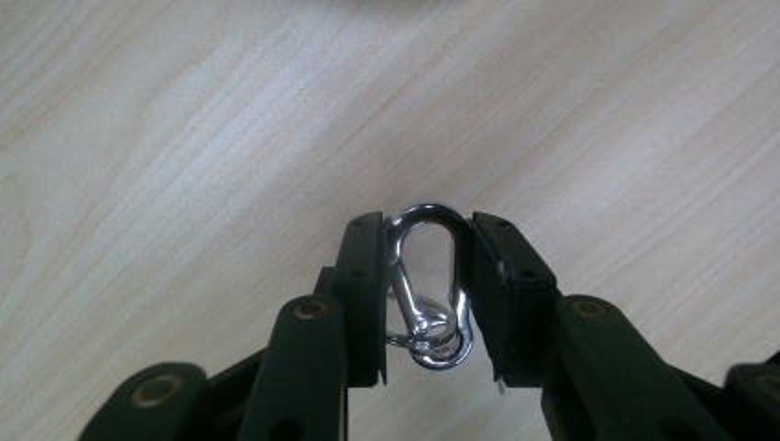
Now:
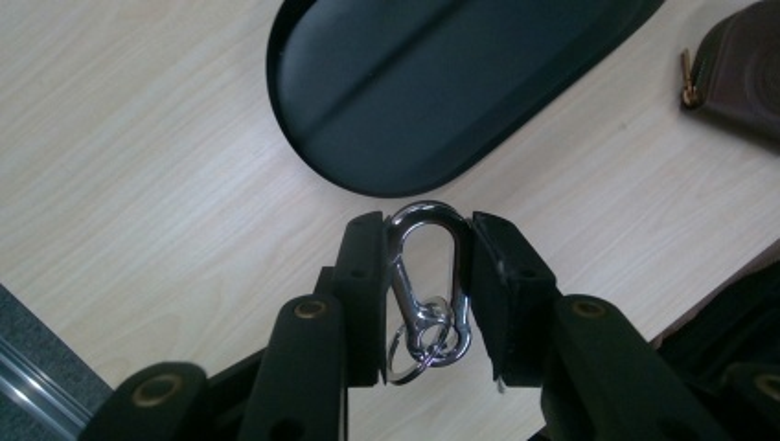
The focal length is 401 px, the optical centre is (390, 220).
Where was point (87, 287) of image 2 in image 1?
out of view
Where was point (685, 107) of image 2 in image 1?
out of view
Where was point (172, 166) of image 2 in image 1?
out of view
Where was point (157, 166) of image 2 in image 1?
out of view
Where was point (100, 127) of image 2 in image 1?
out of view
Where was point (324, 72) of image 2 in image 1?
out of view
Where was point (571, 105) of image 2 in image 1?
out of view
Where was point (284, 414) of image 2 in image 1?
on the gripper
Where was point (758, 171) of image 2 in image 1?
out of view
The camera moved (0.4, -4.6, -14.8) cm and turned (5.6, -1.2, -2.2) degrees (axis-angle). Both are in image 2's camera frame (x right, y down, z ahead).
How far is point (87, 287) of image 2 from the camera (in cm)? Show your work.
In image 1: out of view, so can't triangulate
Estimated depth: about 27.2 cm
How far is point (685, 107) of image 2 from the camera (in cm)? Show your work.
In image 1: out of view, so can't triangulate
Estimated depth: about 28.9 cm
